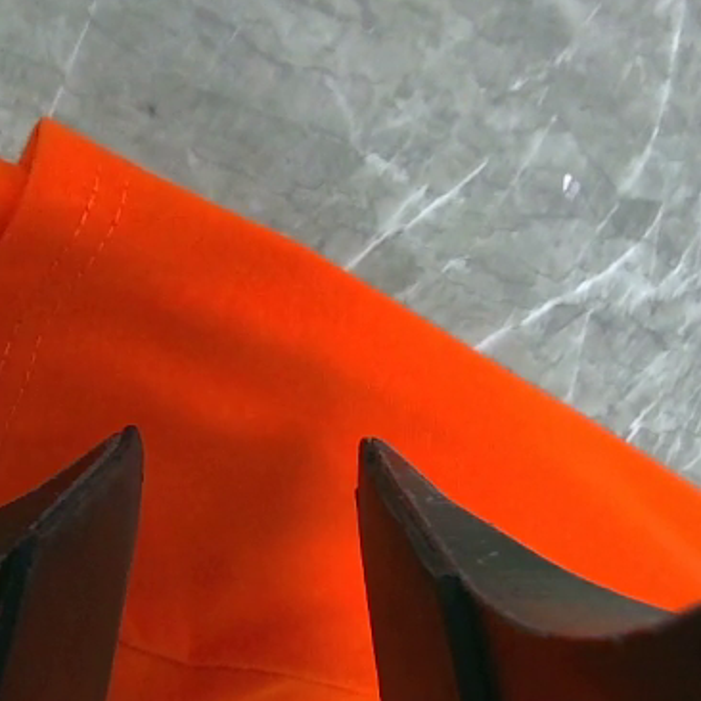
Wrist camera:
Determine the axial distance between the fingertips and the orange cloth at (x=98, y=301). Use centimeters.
2.4 cm forward.
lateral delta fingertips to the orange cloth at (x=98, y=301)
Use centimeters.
It comes to 3.0 cm to the left.
